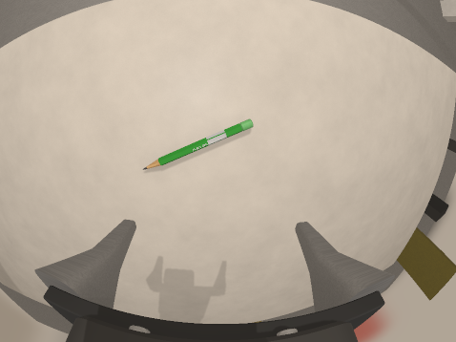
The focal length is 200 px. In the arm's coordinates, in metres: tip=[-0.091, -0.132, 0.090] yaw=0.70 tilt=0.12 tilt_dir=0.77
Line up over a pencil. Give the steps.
Pencil: pixel (201, 143)
Spot straight below the gripper: (203, 146)
Gap right in the picture ≈ -0.001 m
Gap up in the picture ≈ 0.003 m
Picture right, in the arm's axes = (cos(yaw), sin(yaw)) = (cos(0.70), sin(0.70)) = (0.765, 0.644)
Picture up, in the arm's axes = (-sin(yaw), cos(yaw)) = (-0.644, 0.765)
Move = gap right × picture right + gap up × picture up = -0.001 × (0.765, 0.644) + 0.003 × (-0.644, 0.765) = (-0.003, 0.002) m
Target = tip + move = (-0.091, -0.132) + (-0.003, 0.002) = (-0.094, -0.130) m
Distance to move = √((-0.003)² + 0.002²) = 0.004 m
Lined up before the move (within 0.02 m)? 0.004 < 0.02, so yes
